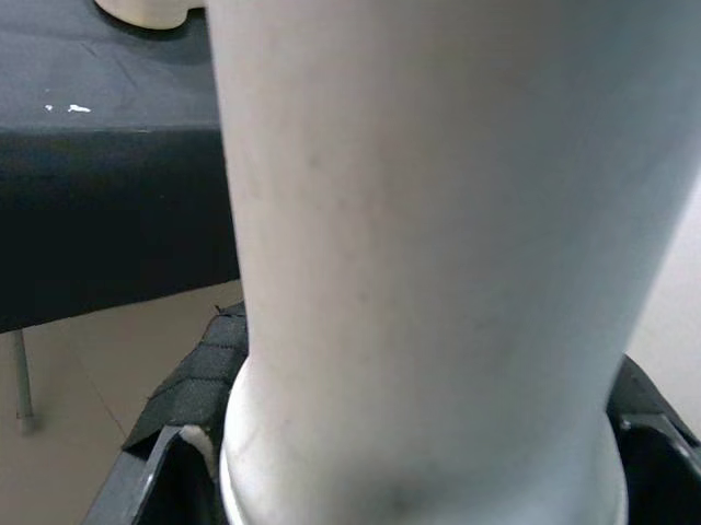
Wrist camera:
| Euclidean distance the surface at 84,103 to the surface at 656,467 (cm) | 24 |
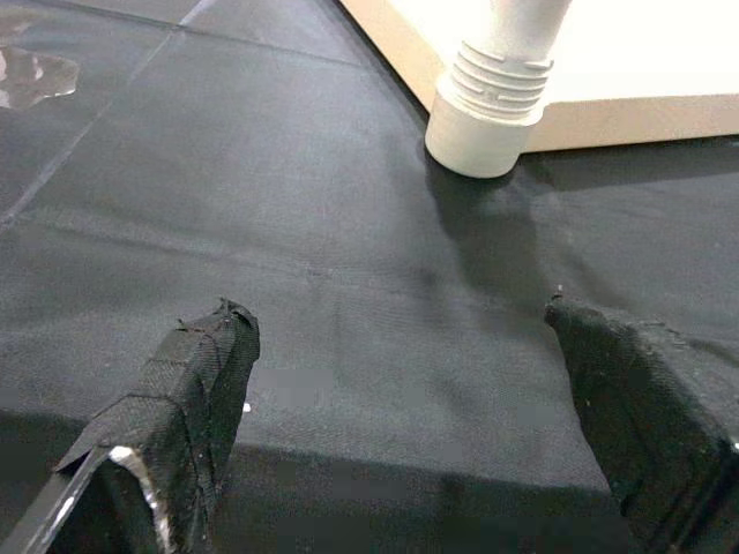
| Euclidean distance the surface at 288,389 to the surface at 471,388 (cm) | 7 |
